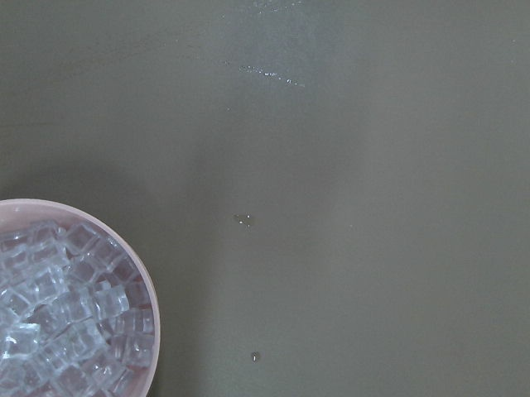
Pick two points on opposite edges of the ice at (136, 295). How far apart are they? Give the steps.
True span ~ 2.0 cm
Opposite edges: (133, 282), (140, 305)
Apparent span = sqrt((140 - 133)**2 + (305 - 282)**2) = 24 px
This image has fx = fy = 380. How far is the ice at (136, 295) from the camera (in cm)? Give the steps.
Distance = focal length * true span / apparent span = 380 * 2.0 / 24 = 31.7 cm
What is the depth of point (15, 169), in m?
0.375
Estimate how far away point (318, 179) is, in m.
0.395
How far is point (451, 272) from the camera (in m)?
0.395
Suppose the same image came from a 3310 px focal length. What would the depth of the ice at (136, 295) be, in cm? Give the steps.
Distance = focal length * true span / apparent span = 3310 * 2.0 / 24 = 275.8 cm
